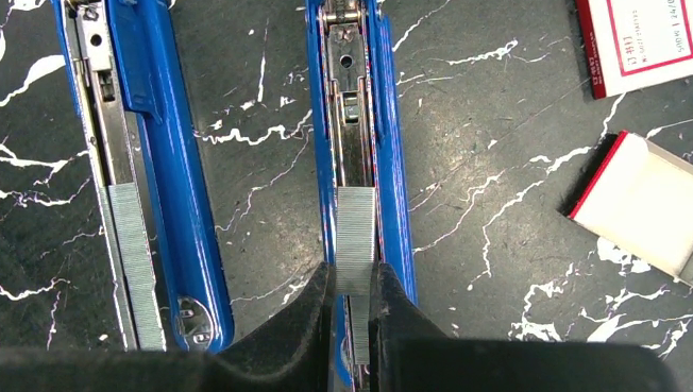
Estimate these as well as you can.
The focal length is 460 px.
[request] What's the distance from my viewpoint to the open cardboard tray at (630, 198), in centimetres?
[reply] 17.1 centimetres from the camera.
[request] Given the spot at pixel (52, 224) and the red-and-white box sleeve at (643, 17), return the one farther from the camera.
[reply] The farther one is the spot at pixel (52, 224).
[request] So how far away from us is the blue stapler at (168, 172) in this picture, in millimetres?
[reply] 185 millimetres or so.
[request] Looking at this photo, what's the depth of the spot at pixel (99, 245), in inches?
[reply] The spot at pixel (99, 245) sits about 8.0 inches away.
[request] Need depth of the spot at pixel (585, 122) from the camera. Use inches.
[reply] About 6.9 inches.
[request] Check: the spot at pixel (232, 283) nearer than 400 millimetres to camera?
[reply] yes
